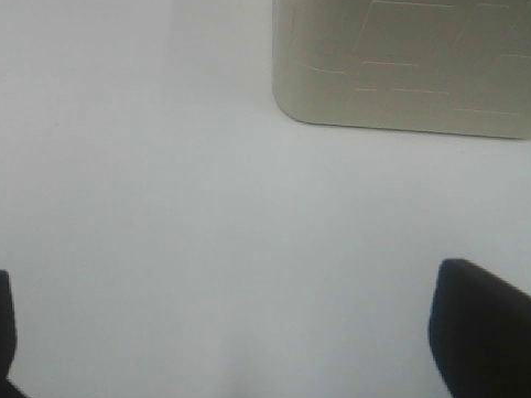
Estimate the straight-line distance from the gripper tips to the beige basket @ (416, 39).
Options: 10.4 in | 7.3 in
10.4 in
